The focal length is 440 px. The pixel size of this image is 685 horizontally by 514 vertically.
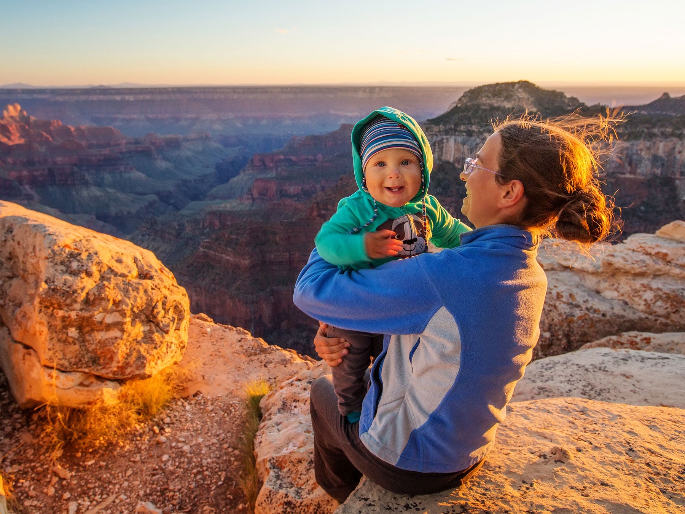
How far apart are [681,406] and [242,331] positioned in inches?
203

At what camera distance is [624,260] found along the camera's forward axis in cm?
537

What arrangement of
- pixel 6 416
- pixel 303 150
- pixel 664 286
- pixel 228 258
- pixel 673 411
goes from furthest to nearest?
pixel 303 150 → pixel 228 258 → pixel 664 286 → pixel 6 416 → pixel 673 411

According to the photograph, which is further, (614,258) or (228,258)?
(228,258)

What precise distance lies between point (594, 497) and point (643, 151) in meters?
33.8

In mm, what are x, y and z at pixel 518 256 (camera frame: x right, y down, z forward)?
(553, -1, 1428)

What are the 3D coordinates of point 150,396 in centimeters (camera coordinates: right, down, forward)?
(-178, 129, 393)

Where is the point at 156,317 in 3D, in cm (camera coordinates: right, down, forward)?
(-191, 62, 435)

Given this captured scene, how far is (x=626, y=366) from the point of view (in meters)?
3.58

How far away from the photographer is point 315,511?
2484 millimetres

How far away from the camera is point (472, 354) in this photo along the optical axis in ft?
4.53

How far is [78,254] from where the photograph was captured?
3.89 meters

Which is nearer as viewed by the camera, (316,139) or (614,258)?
(614,258)

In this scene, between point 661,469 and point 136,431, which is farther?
point 136,431

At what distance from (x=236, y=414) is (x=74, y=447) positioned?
136 cm

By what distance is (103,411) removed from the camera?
12.0 feet

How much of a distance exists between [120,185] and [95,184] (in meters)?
4.25

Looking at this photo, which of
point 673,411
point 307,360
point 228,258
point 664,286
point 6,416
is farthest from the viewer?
point 228,258

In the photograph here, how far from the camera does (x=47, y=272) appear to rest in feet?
12.2

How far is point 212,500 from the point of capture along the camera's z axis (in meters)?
3.05

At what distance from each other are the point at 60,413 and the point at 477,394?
356cm

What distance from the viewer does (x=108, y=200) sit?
61.4 m

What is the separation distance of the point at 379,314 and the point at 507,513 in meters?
0.88
